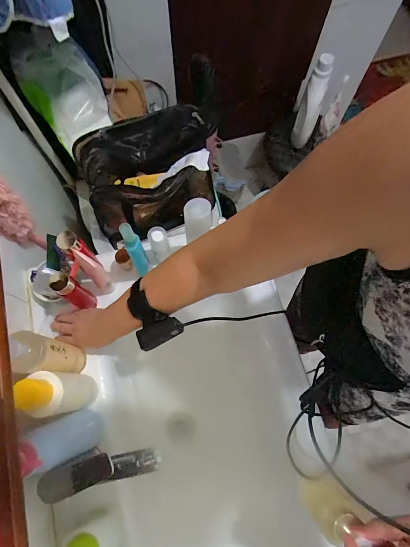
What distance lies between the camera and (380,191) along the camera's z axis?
258 mm

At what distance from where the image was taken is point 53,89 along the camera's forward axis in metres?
0.814

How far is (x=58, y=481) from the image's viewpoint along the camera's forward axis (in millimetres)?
340

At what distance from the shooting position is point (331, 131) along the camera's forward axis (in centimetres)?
126.1

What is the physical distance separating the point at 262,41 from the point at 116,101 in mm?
443

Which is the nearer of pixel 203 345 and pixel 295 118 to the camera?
pixel 203 345

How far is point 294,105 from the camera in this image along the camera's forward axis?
1251mm

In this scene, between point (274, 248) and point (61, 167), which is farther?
point (61, 167)

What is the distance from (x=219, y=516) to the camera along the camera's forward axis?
0.510 meters

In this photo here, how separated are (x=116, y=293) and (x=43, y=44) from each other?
584 millimetres

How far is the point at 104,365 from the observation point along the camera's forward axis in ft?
1.911

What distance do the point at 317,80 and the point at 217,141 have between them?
1.276 feet

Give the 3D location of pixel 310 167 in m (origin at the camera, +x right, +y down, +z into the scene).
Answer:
(0.087, -0.085, 0.268)

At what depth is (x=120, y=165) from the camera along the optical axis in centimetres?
73.2

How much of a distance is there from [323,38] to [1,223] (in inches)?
42.33

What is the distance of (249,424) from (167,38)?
4.020 feet

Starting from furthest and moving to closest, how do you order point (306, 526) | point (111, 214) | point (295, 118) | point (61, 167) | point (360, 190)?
point (295, 118)
point (61, 167)
point (111, 214)
point (306, 526)
point (360, 190)

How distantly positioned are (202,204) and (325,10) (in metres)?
0.811

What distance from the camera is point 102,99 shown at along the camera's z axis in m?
0.889

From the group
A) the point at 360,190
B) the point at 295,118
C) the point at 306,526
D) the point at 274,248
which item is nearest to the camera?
the point at 360,190

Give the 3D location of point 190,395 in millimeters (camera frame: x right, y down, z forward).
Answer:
(-36, 283, 628)

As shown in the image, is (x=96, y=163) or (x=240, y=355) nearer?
(x=240, y=355)

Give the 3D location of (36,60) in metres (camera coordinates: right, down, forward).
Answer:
(-0.396, -0.481, 0.740)
